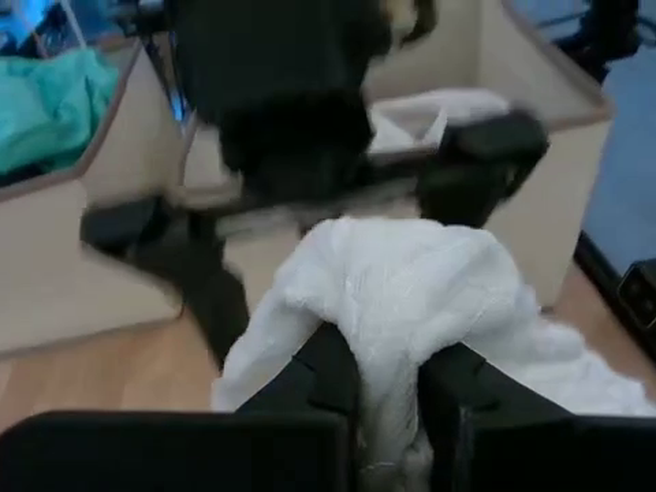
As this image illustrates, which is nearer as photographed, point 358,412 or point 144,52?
point 358,412

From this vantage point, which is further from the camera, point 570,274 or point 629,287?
point 570,274

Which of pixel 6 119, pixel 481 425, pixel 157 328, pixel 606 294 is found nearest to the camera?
pixel 481 425

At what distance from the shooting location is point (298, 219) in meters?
0.195

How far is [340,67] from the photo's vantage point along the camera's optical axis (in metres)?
0.134

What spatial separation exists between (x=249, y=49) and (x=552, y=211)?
28.1cm

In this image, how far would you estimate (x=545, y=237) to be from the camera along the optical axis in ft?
1.169

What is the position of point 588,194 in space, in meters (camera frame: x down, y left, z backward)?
(-0.038, -0.192, -0.327)

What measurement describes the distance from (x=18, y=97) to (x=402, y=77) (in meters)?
0.409

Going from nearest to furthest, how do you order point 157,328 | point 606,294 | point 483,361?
point 483,361
point 606,294
point 157,328

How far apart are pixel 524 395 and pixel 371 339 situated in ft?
0.088

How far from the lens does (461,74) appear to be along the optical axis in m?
0.552

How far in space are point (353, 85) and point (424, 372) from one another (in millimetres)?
98

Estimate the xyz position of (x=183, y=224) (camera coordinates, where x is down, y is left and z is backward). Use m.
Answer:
(-0.008, 0.057, -0.174)

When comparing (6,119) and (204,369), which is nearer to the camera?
(6,119)

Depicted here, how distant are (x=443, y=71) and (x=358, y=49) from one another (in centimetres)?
45.8

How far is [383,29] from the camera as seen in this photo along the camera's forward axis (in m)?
0.142

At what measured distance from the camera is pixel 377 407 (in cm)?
7.8

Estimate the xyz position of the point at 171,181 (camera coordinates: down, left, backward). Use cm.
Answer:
(-8.4, 20.2, -56.8)

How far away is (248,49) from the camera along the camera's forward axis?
5.38 inches

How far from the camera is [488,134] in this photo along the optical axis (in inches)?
6.80

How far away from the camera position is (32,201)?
0.352 metres

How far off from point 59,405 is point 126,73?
0.361 metres
